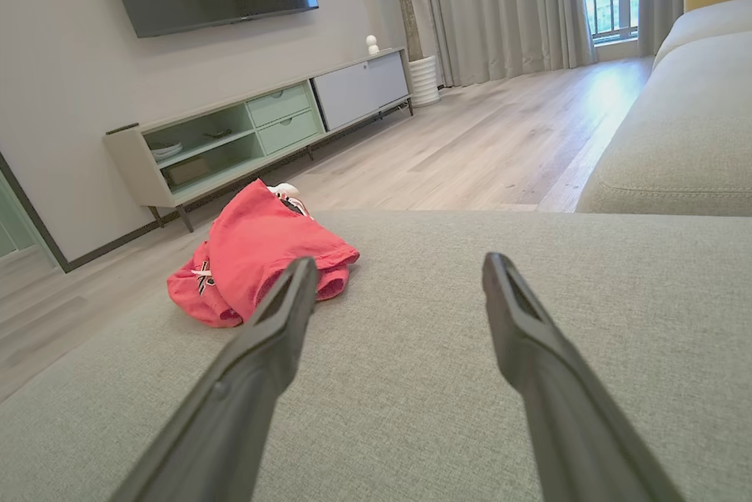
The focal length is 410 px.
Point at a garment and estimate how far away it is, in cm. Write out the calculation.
Pixel: (256, 253)
Edges: (212, 327), (312, 218)
Apparent span = sqrt((312 - 212)**2 + (327 - 218)**2) = 148 px
True span ~ 14.4 cm
Distance from the camera = focal length * true span / apparent span = 410 * 14.4 / 148 = 39.9 cm
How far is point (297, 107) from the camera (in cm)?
230.6
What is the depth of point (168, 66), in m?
2.093
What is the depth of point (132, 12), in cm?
185.3
